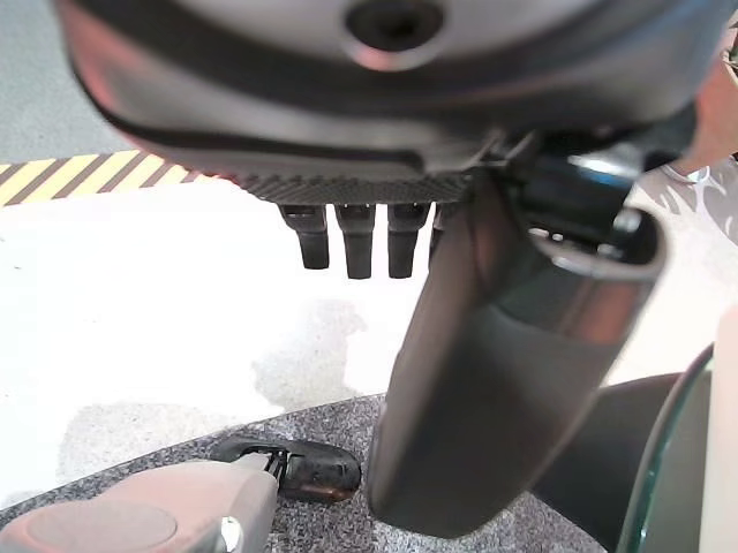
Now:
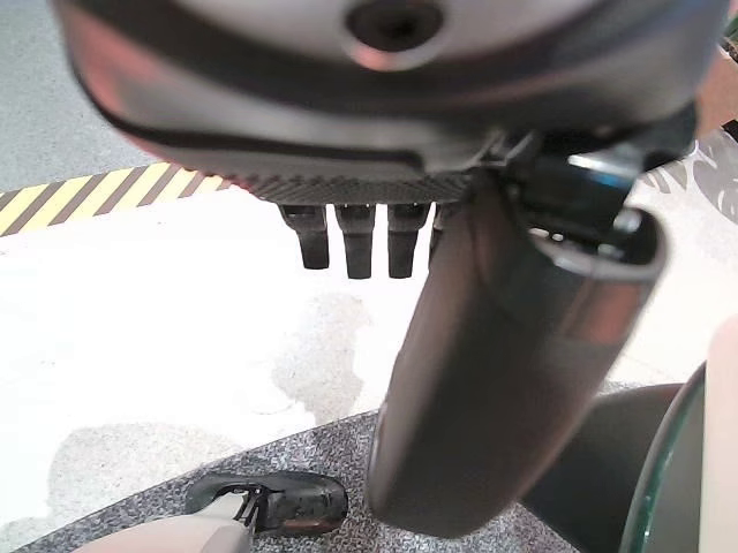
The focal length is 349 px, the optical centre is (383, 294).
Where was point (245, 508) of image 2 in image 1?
[270, 465]
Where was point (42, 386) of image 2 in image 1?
[83, 341]
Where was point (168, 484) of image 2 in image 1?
[195, 442]
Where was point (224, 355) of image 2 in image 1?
[253, 328]
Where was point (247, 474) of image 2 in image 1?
[269, 439]
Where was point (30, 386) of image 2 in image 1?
[72, 340]
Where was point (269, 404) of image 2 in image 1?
[292, 377]
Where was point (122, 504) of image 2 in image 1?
[150, 457]
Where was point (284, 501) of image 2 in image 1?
[303, 465]
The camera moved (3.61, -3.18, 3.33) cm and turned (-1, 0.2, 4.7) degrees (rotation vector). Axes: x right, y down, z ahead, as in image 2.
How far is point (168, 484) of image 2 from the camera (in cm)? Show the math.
Same point in image 1: (195, 442)
Lens distortion: small
With the camera's turn undone = (195, 442) rotated by (1, -0.2, -4.7) degrees = (207, 450)
Shift in x = 207 − 168 = 39 px
Pixels from centre = 207 − 383 = -176 px
Depth = (focal length × move right − pixels from centre × move ahead) ÷ shift = (349 × 3.61 − (-176) × 3.33) ÷ 39 = (1259.89 − (-586.08)) ÷ 39 = 1845.97 ÷ 39 = 47.3 cm
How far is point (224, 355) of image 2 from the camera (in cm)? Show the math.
Same point in image 1: (253, 328)
Lens distortion: small
With the camera's turn undone = (253, 328) rotated by (1, -0.2, -4.7) degrees = (255, 332)
Shift in x = 255 − 224 = 31 px
Pixels from centre = 255 − 383 = -128 px
Depth = (focal length × move right − pixels from centre × move ahead) ÷ shift = (349 × 3.61 − (-128) × 3.33) ÷ 31 = (1259.89 − (-426.24)) ÷ 31 = 1686.13 ÷ 31 = 54.4 cm
